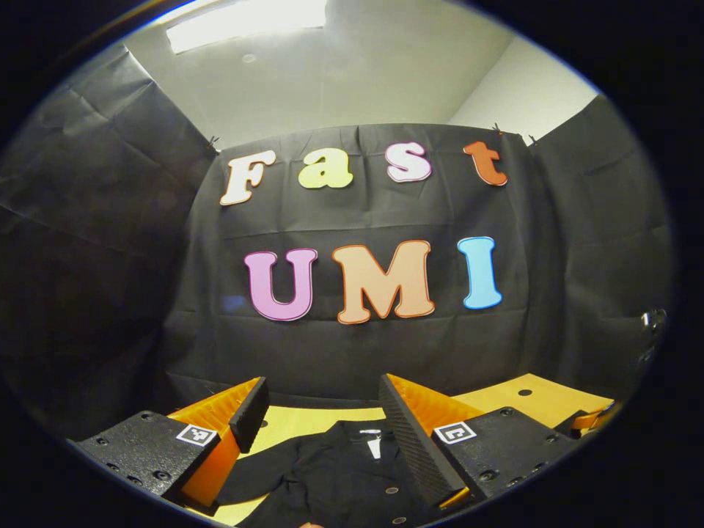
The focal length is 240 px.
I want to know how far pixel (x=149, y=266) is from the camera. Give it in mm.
About 636 millimetres
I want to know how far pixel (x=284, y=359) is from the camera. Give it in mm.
About 751 millimetres
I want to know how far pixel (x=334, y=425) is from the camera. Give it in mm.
About 478 millimetres
